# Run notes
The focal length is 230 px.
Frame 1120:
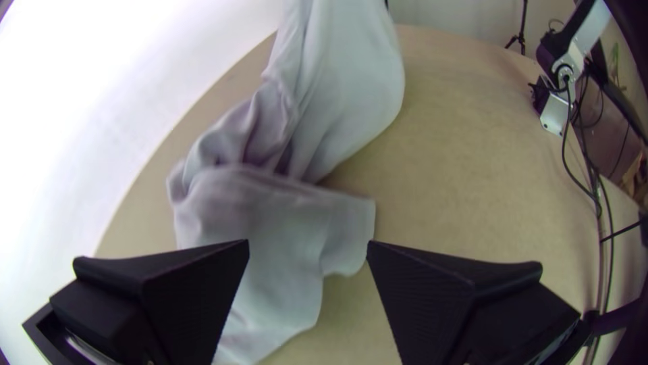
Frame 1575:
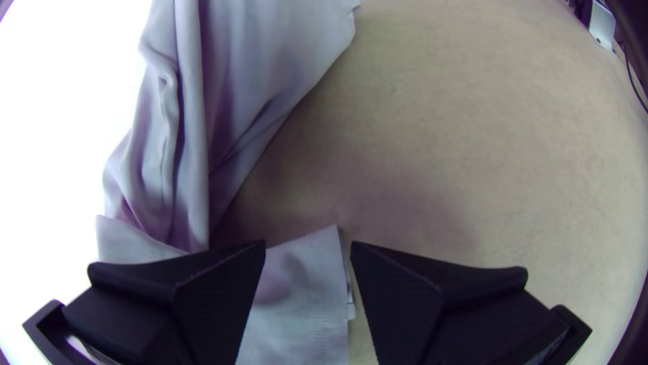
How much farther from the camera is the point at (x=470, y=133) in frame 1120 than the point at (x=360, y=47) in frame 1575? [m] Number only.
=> 0.065
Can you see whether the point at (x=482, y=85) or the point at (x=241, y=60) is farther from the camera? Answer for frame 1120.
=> point at (x=241, y=60)
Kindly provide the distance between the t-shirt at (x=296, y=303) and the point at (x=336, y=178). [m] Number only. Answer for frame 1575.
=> 0.081
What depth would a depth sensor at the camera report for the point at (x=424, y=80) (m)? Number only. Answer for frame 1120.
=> 0.321
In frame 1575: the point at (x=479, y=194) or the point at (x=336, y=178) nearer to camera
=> point at (x=479, y=194)
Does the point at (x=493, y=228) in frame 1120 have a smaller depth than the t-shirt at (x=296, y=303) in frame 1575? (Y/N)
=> N
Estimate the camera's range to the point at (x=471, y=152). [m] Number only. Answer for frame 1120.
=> 0.233
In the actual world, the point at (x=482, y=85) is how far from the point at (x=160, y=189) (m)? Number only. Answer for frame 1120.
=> 0.566
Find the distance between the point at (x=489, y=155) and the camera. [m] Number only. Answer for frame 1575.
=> 0.107
